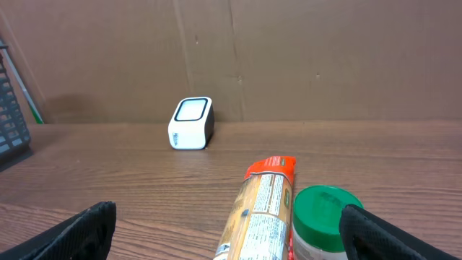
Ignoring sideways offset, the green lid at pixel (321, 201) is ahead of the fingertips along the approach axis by 0.114 metres.
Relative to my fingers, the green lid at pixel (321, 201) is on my right.
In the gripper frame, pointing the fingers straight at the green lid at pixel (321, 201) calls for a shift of 0.093 metres right and 0.094 metres down.
